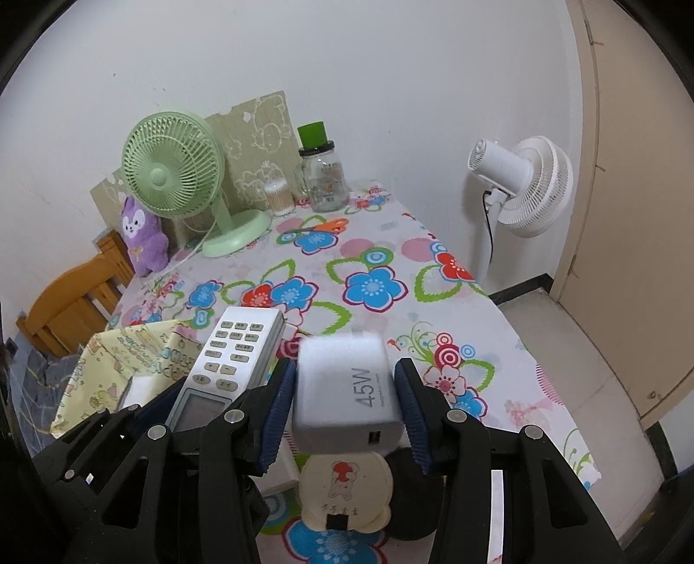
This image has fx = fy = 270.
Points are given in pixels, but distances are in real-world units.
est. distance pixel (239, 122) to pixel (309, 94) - 6.9 inches
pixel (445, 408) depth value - 3.2 inches
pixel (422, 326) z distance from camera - 10.9 inches
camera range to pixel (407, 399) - 3.7 inches
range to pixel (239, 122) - 18.9 inches
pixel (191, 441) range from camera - 2.6 inches
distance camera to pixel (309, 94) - 18.7 inches
